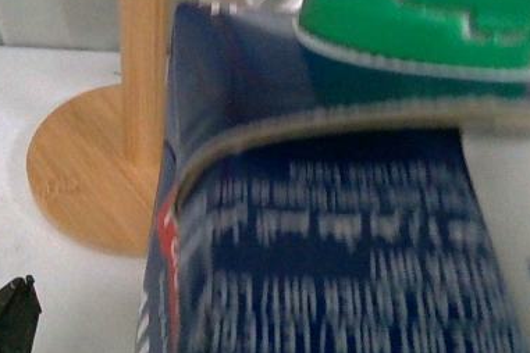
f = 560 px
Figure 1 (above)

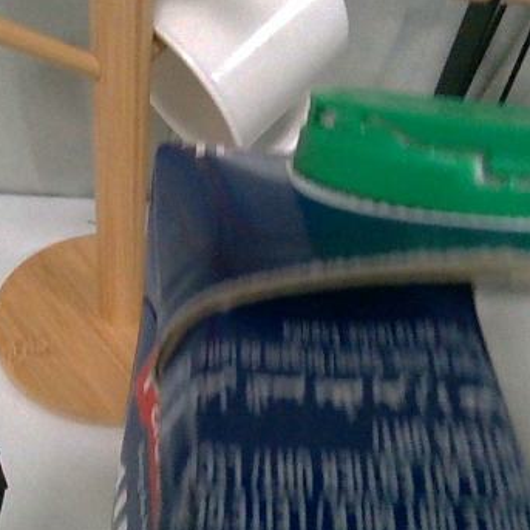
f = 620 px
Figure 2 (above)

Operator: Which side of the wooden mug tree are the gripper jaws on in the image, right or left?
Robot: right
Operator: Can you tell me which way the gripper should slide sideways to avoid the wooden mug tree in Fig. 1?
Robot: right
